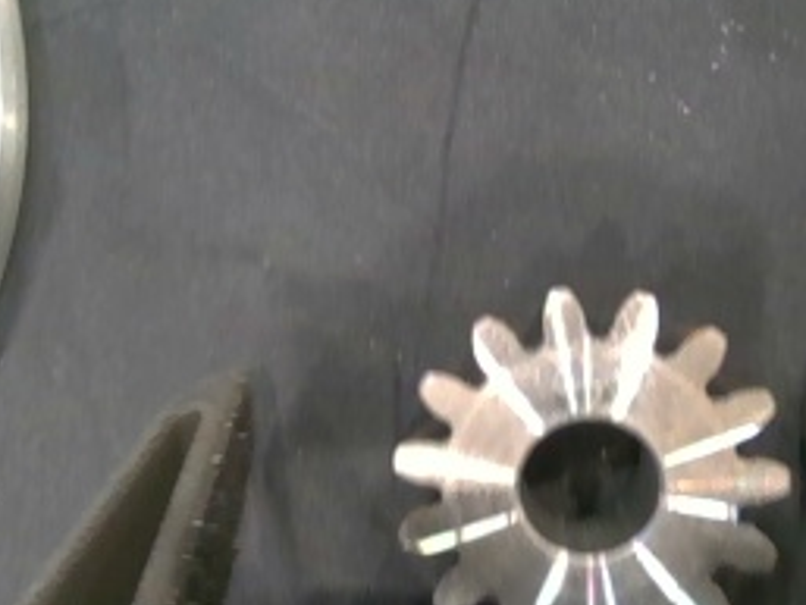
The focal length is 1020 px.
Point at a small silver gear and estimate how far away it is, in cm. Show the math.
Location: (591, 474)
Edge pixels: (443, 496), (783, 465)
Size in the image = √((783 - 443)² + (496 - 465)²) = 341 px
True size ≈ 3.7 cm
Distance from the camera = focal length × true size / size in the image = 1020 × 3.7 / 341 = 11.1 cm
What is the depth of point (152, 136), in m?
0.133
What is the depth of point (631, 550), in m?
0.108
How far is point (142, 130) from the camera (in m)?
0.133
